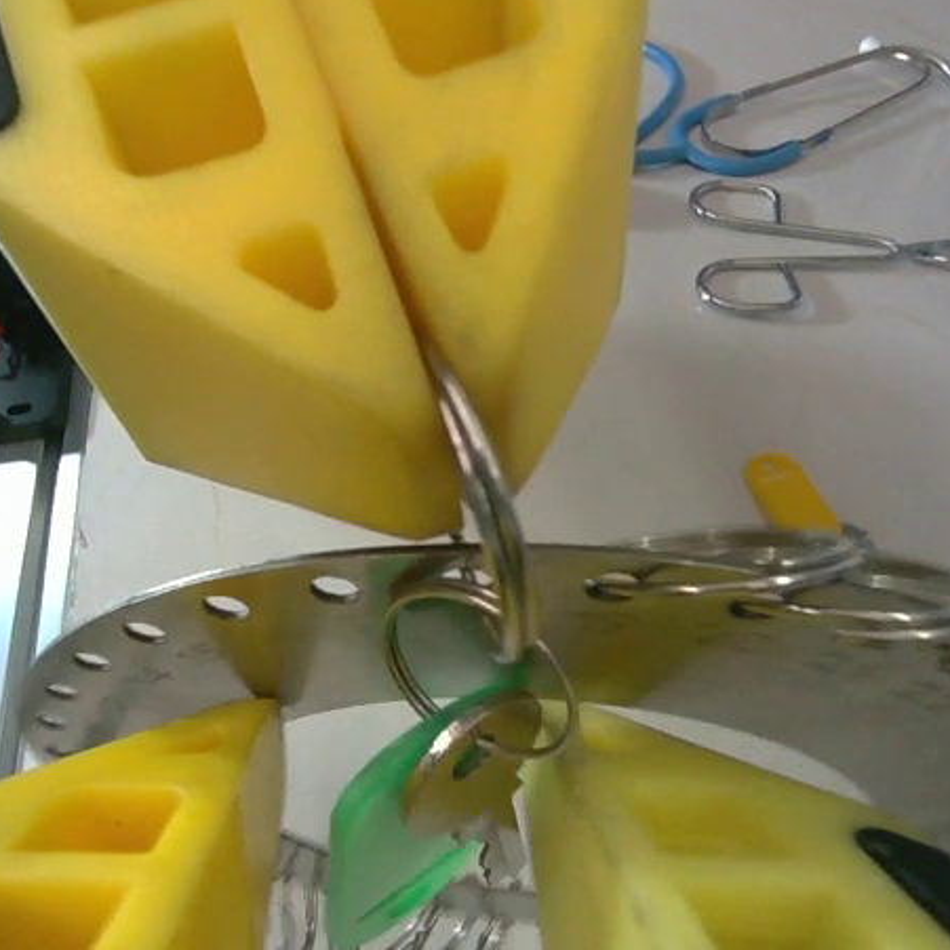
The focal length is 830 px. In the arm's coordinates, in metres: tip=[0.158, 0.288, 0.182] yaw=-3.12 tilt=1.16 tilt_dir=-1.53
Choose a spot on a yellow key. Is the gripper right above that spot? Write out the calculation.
Yellow key: at (795, 489)
Where the gripper would land: (405, 740)
Gap right in the picture ≈ 0.140 m
Gap up in the picture ≈ 0.153 m
Picture right, in the arm's axes = (cos(yaw), sin(yaw)) = (cos(-3.12), sin(-3.12)) = (-1.000, -0.022)
Picture up, in the arm's axes = (-sin(yaw), cos(yaw)) = (0.022, -1.000)
Move = gap right · picture right + gap up · picture up = 0.140 · (-1.000, -0.022) + 0.153 · (0.022, -1.000) = (-0.137, -0.156) m
New position = tip + move = (0.158, 0.288) + (-0.137, -0.156) = (0.021, 0.132) m
Length of the move = √((-0.137)² + (-0.156)²) = 0.208 m
Lined up (within 0.02 m)? 0.208 ≥ 0.02, so no
